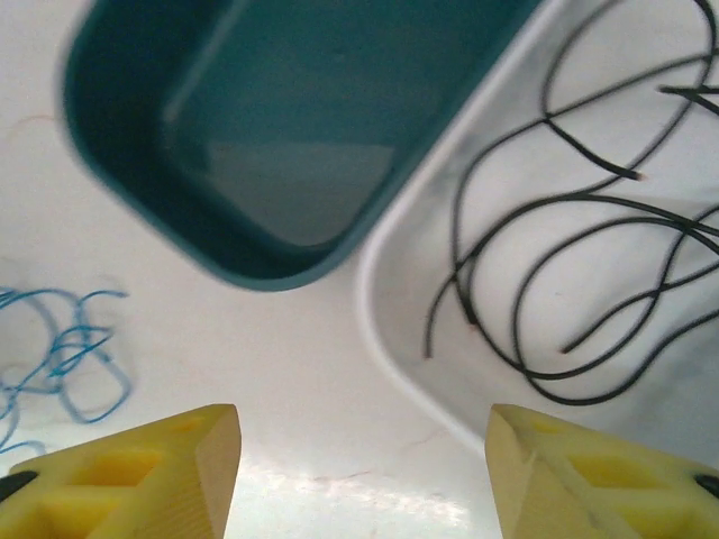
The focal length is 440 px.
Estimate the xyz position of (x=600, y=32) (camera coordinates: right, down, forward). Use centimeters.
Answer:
(12.2, -11.9, 21.8)

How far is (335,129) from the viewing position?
0.802 ft

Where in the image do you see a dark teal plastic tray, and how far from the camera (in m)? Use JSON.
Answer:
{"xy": [305, 135], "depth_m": 0.248}

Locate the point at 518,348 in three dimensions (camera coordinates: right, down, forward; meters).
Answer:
(0.084, 0.041, 0.230)

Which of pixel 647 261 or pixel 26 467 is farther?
pixel 647 261

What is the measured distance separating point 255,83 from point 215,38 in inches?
1.38

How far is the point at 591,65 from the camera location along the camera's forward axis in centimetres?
22.0

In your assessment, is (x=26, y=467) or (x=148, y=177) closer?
(x=26, y=467)

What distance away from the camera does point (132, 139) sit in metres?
0.24

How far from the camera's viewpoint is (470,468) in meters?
0.24

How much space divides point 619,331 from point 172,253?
252 mm

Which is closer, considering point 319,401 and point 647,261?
point 647,261

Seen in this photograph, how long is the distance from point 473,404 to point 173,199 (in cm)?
19.4

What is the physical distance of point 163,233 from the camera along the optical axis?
0.642 ft

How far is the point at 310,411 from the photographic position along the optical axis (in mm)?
254

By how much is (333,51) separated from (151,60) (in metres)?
0.10

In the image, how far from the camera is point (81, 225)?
0.905ft

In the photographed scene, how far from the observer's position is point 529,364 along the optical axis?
0.759ft
